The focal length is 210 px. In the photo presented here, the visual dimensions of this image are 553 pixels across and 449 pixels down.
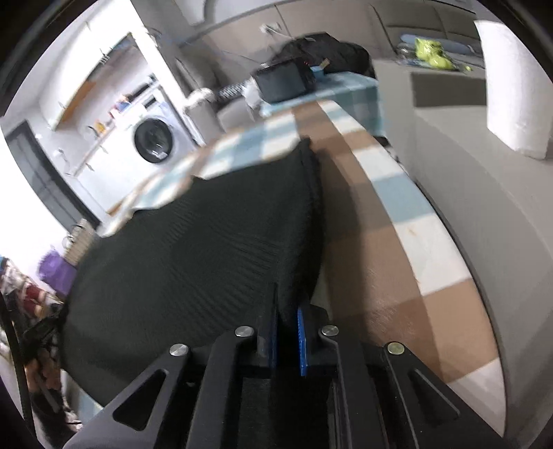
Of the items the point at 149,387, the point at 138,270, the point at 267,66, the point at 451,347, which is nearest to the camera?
the point at 149,387

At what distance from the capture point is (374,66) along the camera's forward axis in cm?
55.5

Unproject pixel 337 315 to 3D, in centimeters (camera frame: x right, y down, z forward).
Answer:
(3.4, 5.2, 13.3)

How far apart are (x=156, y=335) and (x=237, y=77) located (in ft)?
8.346

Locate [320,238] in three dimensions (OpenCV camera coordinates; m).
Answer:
(0.026, 0.000, 0.164)

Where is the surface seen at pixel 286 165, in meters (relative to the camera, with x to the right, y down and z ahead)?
(0.000, -0.091, 0.255)

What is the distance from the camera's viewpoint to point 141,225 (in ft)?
1.041

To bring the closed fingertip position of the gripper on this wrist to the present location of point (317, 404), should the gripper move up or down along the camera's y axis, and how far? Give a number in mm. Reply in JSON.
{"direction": "down", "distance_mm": 59}

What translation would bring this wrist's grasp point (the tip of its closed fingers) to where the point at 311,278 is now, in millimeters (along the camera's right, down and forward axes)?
(16, -8, 16)

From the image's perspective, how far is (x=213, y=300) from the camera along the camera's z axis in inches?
6.59

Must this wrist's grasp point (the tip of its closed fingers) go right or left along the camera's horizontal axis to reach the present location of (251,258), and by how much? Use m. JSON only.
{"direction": "left", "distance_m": 0.032}

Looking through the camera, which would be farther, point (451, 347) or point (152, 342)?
point (152, 342)

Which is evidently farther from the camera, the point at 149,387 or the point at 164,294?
the point at 164,294

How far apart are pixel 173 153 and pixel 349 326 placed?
2339mm

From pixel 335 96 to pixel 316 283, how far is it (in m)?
0.937

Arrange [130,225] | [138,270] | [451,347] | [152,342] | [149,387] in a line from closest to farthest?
[149,387], [451,347], [152,342], [138,270], [130,225]

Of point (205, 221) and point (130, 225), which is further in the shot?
point (130, 225)

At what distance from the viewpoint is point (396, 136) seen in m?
0.632

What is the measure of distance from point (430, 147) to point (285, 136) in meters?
0.252

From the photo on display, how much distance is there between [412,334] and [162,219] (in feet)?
1.134

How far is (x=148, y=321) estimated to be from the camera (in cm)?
17.6

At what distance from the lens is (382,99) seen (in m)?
0.647

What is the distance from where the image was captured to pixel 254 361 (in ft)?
0.217

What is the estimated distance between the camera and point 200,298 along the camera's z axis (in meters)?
0.173

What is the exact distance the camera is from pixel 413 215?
15.9cm

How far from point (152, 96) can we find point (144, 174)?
102.2 cm

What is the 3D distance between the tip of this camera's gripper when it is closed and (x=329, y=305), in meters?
0.032
